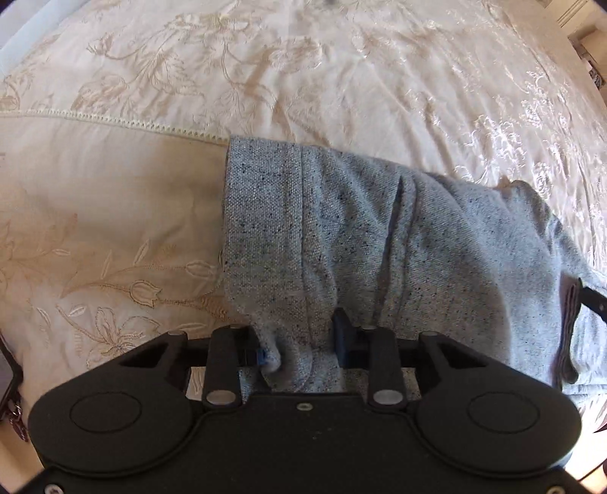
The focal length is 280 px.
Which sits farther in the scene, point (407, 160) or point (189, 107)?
point (407, 160)

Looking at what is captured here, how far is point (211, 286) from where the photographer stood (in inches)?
6.13

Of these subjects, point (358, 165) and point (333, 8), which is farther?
point (333, 8)

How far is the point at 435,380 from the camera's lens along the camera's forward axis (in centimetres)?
6.7

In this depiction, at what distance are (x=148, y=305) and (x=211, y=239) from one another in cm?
5.5

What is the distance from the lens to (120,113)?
0.164 metres

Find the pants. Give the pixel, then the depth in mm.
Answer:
(379, 243), 152 mm

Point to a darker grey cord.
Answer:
(567, 330)

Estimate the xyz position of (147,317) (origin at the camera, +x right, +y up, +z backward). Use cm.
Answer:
(-9.4, -4.1, -14.2)

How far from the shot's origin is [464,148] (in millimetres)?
231

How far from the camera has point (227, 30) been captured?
0.200 m

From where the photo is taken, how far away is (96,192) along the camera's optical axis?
5.88 inches

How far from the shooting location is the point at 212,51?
0.630 feet

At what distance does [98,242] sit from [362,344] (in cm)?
16.5

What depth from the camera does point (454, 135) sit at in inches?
9.12

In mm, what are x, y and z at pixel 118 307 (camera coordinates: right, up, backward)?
(-114, -36, -139)

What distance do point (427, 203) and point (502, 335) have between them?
0.104 meters

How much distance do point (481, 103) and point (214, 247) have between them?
335 millimetres
